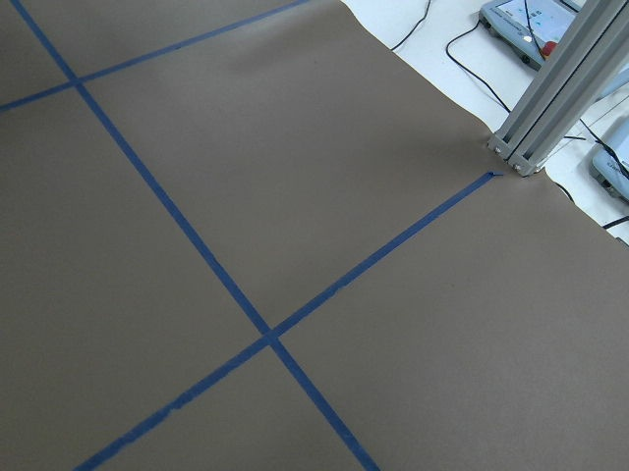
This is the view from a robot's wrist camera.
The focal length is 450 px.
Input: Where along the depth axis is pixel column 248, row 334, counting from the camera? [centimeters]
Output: 42.2 cm
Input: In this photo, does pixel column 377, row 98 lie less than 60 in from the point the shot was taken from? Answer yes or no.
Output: yes
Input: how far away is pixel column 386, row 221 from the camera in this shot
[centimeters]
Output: 50.8 cm
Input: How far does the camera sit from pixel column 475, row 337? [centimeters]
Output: 45.0 cm
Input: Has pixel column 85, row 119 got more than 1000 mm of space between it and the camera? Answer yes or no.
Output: no
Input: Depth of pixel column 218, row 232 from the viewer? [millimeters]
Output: 473 mm
